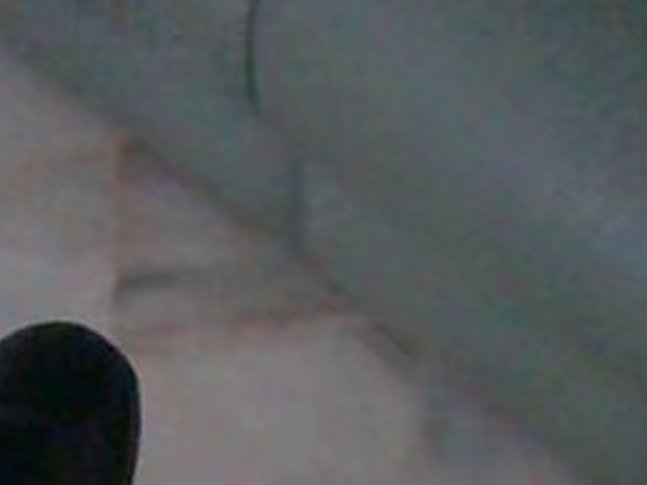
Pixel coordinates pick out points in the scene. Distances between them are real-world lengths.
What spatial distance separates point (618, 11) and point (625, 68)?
0.036 m

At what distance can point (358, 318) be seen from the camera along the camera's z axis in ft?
3.071

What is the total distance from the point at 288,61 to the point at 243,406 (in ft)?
1.237

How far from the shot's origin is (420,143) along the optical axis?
0.572 meters

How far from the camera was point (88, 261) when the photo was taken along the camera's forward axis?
0.971m

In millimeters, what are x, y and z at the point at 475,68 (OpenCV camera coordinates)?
(80, -90, 539)

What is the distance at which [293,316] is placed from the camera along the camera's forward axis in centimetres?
93.7

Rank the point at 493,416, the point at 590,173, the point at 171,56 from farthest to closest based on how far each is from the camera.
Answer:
the point at 493,416 → the point at 171,56 → the point at 590,173

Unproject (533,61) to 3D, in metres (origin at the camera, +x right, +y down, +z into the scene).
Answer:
(0.108, -0.092, 0.529)

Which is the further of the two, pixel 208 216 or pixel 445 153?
pixel 208 216

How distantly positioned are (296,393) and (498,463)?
0.186 metres

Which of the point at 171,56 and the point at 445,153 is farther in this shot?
the point at 171,56

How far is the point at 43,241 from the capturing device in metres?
0.985

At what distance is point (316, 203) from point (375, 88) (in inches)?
6.58

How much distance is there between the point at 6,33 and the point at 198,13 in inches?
14.59

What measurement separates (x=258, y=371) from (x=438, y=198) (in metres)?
0.365

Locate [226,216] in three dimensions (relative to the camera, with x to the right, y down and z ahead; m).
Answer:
(-0.093, -0.023, 1.001)

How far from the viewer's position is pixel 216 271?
964 millimetres

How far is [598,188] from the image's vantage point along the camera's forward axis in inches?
20.27

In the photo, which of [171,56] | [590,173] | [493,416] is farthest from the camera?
[493,416]

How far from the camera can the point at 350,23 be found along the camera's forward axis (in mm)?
569

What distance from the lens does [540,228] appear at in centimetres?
54.6
